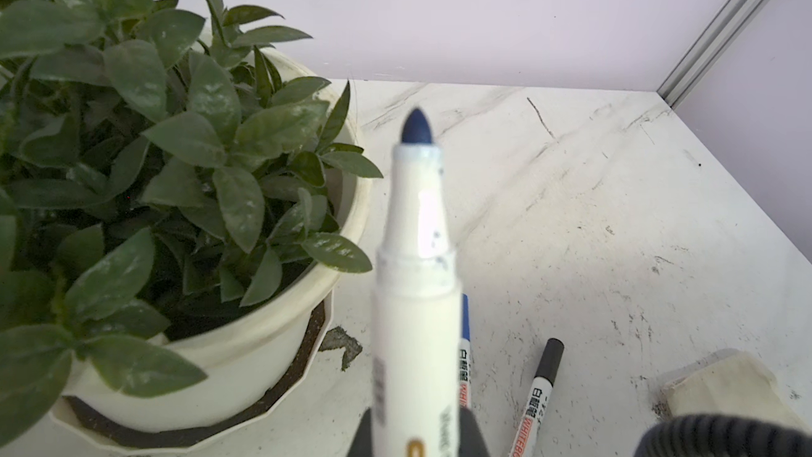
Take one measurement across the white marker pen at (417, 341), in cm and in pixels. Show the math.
Real size ≈ 1.2 cm
Opposite edges: (372, 340), (458, 342)
Size in the image = sqrt((458 - 372)^2 + (342 - 340)^2) = 86 px
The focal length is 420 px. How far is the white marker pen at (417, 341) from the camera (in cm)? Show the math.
Depth = focal length * real size / size in the image = 420 * 1.2 / 86 = 5.9 cm
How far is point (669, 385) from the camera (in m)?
0.334
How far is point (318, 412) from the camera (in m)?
0.255
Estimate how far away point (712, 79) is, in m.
0.645
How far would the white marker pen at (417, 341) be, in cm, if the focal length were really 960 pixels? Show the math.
Depth = focal length * real size / size in the image = 960 * 1.2 / 86 = 13.4 cm
